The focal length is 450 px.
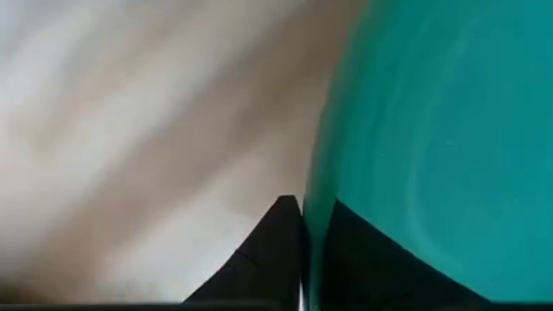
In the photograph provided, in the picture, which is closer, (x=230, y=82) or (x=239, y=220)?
(x=230, y=82)

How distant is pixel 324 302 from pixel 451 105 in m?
0.075

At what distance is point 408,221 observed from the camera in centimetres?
14.6

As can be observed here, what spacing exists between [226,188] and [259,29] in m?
0.058

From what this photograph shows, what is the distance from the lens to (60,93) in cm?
12.4

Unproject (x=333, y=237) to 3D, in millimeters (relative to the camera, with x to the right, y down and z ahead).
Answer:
(10, 15, 83)

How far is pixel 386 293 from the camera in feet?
0.204

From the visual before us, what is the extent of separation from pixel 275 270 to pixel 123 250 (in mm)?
111

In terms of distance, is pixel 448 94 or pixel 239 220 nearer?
pixel 448 94

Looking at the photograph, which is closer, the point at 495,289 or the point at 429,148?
the point at 429,148

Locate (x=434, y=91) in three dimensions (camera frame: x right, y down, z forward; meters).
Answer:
(0.046, -0.019, 0.130)

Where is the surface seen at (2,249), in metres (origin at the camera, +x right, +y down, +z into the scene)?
(-0.093, 0.032, 0.149)

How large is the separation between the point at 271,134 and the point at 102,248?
7.3cm

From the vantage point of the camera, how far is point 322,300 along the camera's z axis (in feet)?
0.296

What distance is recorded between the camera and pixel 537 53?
135 mm

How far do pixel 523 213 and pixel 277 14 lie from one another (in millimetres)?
113

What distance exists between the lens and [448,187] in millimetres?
146

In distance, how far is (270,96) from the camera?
0.143 metres

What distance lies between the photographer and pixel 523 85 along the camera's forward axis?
0.455ft

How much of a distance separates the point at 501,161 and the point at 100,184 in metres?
0.132

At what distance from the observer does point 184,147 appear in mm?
145
